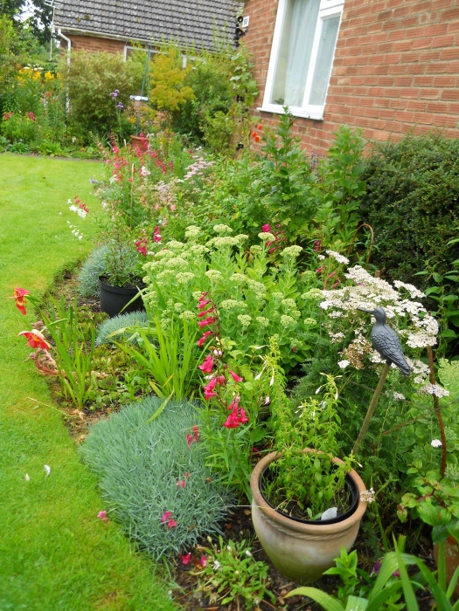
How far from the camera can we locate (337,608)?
5.40ft

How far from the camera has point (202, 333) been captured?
3055 mm

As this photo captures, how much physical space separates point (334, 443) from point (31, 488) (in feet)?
4.91

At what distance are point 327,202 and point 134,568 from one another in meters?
2.81

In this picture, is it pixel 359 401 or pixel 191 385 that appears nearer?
pixel 359 401

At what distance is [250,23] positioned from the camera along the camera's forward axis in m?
7.54

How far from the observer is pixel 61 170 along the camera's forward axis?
971 cm

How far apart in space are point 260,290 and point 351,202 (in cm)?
142

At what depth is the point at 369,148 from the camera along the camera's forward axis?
464cm

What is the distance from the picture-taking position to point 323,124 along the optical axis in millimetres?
5605

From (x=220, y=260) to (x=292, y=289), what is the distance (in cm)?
52

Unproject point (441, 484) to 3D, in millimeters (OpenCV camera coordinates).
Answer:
(779, 662, 1788)

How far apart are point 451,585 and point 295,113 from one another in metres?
5.68

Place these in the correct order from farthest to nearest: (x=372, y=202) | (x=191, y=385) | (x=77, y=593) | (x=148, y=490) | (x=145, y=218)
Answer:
1. (x=145, y=218)
2. (x=372, y=202)
3. (x=191, y=385)
4. (x=148, y=490)
5. (x=77, y=593)

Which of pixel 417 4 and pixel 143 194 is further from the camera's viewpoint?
pixel 143 194

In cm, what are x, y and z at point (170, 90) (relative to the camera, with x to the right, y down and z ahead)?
(-130, -478, 1077)

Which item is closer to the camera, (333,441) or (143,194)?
(333,441)

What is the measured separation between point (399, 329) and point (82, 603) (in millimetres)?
1819

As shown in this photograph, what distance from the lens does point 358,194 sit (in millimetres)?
3732

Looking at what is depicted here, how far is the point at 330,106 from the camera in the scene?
18.0ft

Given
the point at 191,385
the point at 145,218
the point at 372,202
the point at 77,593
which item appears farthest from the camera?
the point at 145,218

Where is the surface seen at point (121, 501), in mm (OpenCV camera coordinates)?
(-505, 915, 2264)

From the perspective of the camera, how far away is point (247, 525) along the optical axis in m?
2.31
